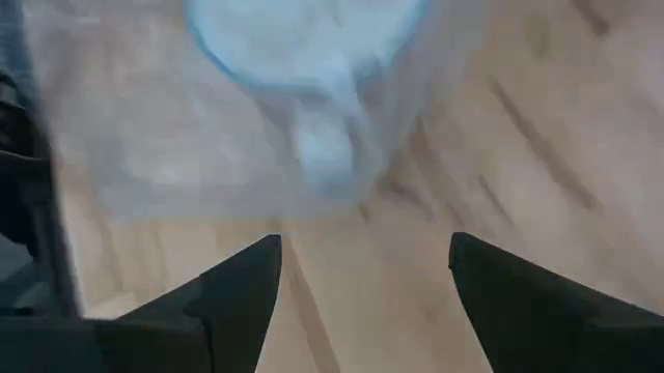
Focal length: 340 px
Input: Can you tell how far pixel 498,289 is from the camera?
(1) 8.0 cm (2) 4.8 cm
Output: 1
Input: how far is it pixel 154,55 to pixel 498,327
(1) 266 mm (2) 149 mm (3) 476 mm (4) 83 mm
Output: 1
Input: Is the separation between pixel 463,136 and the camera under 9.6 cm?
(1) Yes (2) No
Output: 2
